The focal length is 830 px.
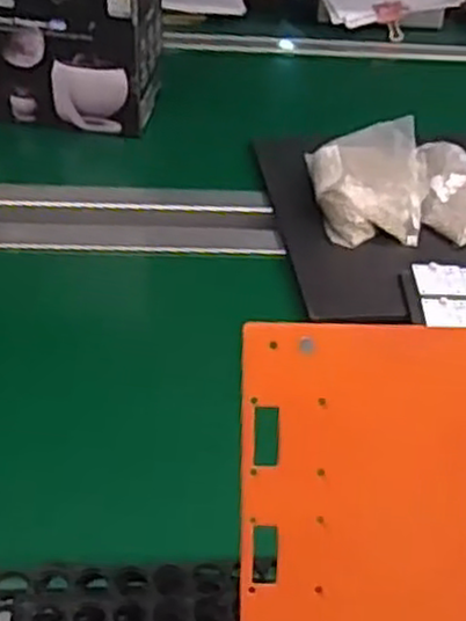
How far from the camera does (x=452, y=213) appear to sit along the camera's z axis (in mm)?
882

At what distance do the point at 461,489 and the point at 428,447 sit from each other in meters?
0.03

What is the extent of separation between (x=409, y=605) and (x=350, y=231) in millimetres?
502

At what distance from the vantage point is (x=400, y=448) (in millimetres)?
420

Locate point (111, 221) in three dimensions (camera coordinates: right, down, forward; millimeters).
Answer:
(-126, -90, 897)

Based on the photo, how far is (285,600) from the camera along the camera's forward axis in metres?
0.41

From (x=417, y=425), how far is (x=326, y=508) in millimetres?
64

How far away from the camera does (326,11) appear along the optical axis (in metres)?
1.33

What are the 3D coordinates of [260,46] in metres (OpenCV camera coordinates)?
(0.044, -0.398, 1.337)

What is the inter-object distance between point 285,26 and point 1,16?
0.50 m

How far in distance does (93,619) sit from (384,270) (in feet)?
1.55

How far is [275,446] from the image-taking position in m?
0.41

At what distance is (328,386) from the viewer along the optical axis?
1.370 feet

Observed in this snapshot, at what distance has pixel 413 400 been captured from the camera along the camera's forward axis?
42.3cm

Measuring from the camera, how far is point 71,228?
89.3 centimetres

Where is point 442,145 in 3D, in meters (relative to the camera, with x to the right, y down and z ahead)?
(0.243, -0.187, 0.983)

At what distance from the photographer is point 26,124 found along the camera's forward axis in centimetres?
105.5
